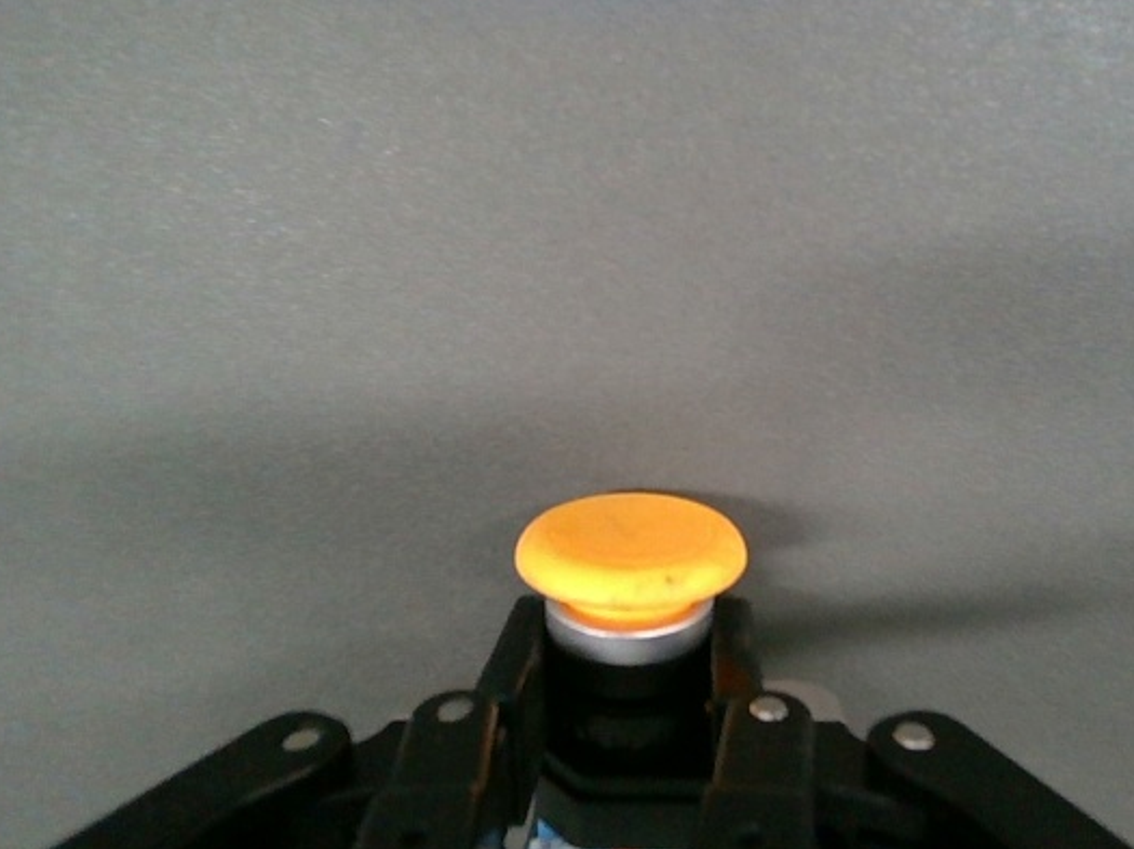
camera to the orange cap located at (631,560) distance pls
0.141 metres.
